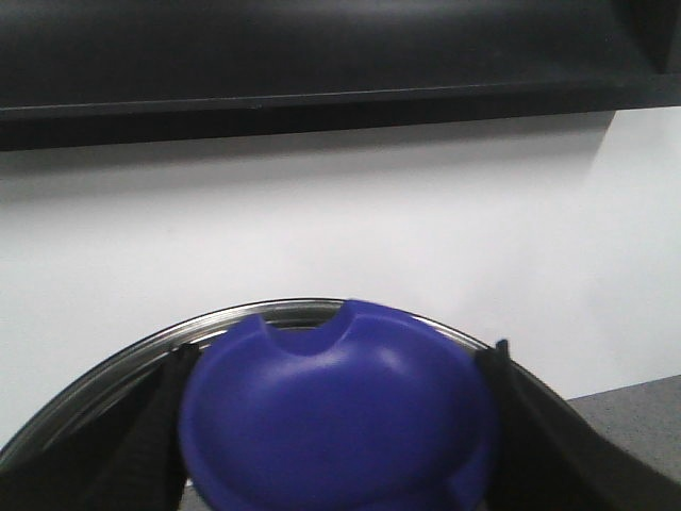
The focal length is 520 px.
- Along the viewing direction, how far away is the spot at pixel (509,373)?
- 9.5 cm
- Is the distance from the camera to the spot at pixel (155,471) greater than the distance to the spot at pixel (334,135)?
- no
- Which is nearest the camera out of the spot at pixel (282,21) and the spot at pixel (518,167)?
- the spot at pixel (282,21)
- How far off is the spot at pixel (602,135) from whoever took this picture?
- 45.1 cm
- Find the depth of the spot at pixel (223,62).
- 30.2 cm
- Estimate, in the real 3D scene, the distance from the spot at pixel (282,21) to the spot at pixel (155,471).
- 28.6 cm
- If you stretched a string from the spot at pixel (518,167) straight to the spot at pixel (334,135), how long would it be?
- 16.2 cm
